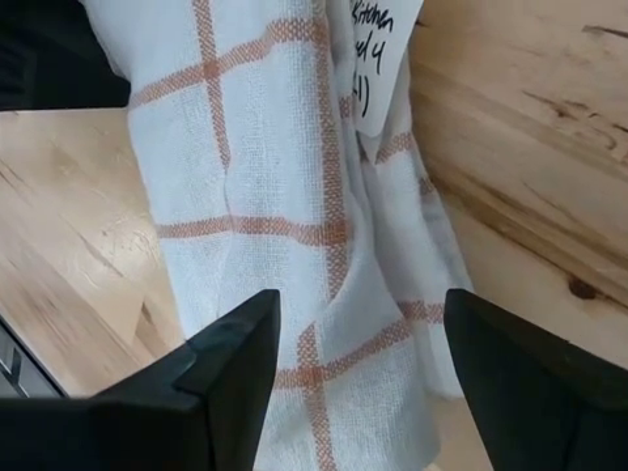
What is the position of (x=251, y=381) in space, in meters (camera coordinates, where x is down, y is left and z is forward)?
(0.026, 0.011, 0.077)

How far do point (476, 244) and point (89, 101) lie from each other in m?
0.178

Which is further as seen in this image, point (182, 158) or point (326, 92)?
point (182, 158)

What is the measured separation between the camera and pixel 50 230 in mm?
297

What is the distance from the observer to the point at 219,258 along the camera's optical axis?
17.4 cm

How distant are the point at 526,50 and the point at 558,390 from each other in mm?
103

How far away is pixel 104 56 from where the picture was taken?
19.5 centimetres

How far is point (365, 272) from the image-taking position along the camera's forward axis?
128 mm

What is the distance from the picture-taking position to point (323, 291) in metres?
0.128

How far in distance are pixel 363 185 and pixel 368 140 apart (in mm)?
14

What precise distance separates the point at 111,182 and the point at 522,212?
21.8 cm

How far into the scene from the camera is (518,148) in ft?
0.429

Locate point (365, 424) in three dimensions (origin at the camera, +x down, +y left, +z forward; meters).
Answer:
(0.060, -0.016, 0.133)

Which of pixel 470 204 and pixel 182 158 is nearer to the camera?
pixel 470 204

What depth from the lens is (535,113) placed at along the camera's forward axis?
12.6 cm

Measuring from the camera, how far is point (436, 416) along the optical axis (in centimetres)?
16.6
